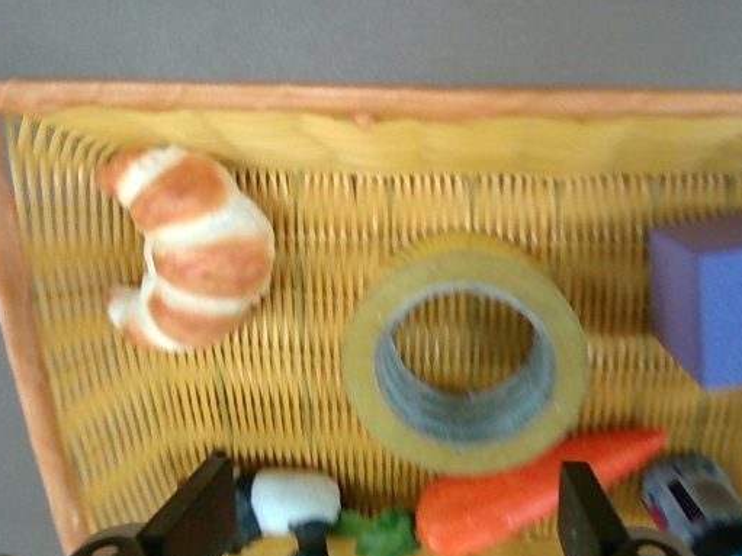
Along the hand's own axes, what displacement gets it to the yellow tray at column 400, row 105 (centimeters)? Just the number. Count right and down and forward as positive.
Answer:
[-0.2, -12.5, 6.3]
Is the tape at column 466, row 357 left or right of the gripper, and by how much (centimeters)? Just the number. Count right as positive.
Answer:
2.9
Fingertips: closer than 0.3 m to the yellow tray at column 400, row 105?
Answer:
yes
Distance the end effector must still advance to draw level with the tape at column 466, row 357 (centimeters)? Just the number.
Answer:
14.5
